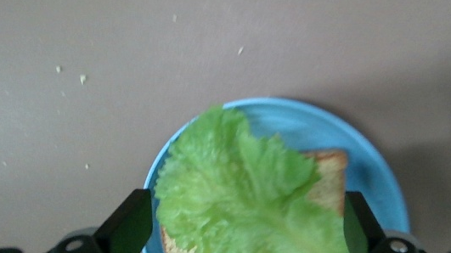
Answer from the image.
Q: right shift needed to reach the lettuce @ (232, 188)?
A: Nope.
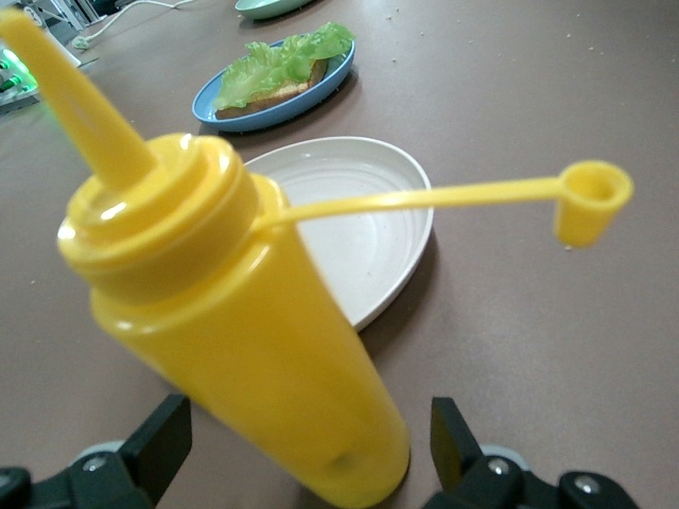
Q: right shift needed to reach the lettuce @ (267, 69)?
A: Nope.
